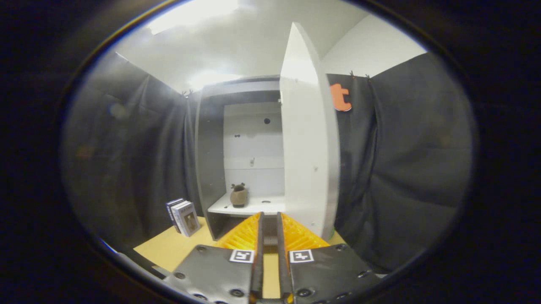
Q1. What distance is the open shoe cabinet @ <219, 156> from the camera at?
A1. 73.2 cm.

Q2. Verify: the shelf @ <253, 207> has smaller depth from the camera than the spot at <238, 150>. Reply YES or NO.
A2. YES.

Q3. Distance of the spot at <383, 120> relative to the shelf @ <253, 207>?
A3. 109.3 cm.

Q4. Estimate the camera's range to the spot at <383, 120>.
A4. 76.6 cm.

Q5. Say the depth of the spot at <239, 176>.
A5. 79.2 cm.

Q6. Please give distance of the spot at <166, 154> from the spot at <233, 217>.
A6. 73.3 cm.

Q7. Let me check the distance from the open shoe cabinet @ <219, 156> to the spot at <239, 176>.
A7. 17.8 cm.

